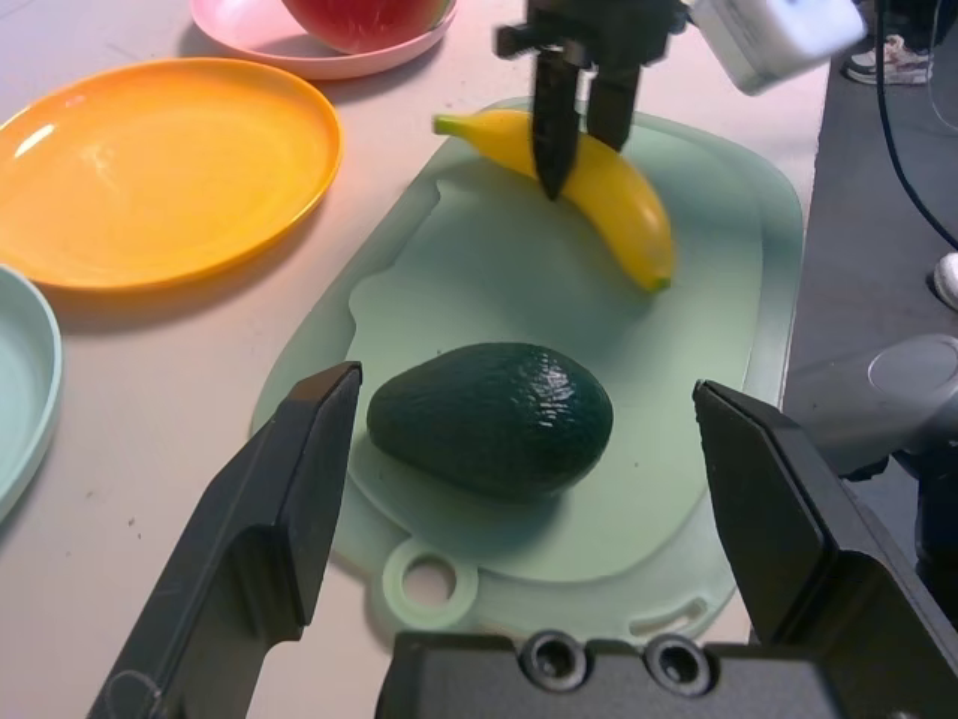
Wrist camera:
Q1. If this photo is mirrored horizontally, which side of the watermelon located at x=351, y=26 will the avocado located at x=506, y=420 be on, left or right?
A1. left

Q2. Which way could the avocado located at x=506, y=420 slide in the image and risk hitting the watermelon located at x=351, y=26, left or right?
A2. left

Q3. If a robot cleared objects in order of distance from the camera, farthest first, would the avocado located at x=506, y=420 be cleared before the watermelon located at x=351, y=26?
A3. no

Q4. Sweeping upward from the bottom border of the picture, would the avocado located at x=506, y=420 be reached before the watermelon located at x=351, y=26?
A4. yes

